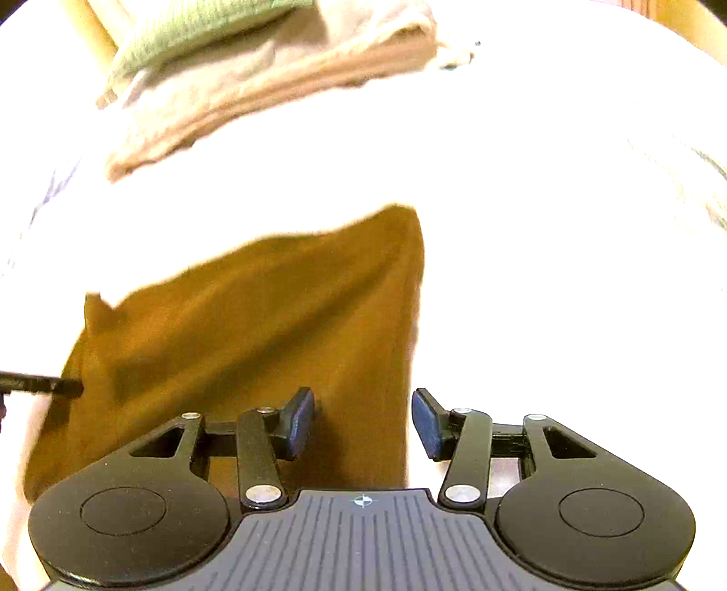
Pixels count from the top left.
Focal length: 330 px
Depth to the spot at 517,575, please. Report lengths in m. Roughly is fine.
The spot at 517,575 sits about 0.04 m away.
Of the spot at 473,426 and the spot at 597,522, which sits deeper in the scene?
The spot at 473,426 is further away.
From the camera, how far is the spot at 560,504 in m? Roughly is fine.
Looks like 0.05 m.
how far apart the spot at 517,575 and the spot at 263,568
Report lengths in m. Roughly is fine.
Looks like 0.04 m.
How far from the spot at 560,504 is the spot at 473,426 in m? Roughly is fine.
Roughly 0.04 m in a straight line.
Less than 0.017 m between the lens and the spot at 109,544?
no
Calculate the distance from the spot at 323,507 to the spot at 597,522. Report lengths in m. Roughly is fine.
I get 0.05 m.
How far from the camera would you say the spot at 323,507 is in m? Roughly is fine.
It's about 0.05 m away.
